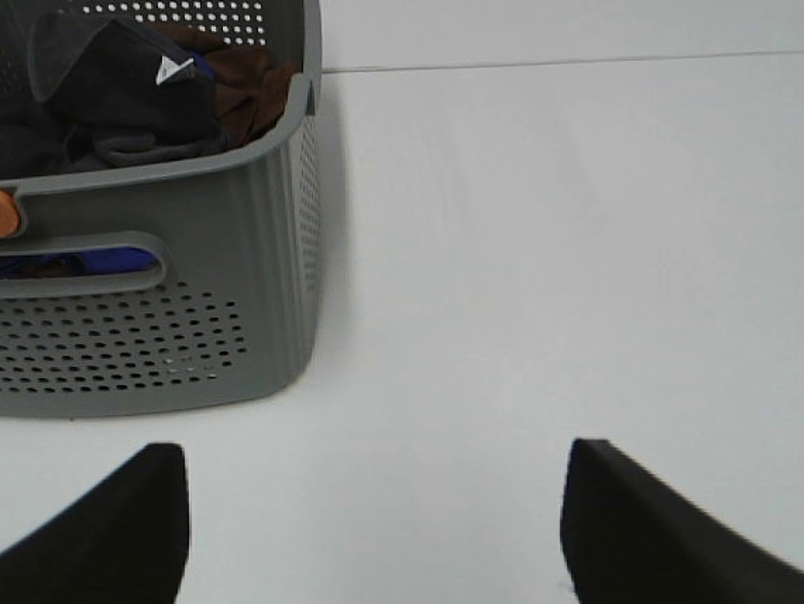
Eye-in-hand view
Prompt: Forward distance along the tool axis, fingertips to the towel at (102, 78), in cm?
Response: I'd say 35.0cm.

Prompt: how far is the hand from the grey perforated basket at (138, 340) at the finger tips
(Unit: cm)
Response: It measures 28.9cm.

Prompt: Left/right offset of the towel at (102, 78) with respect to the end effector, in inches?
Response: Probably 6.3in left.

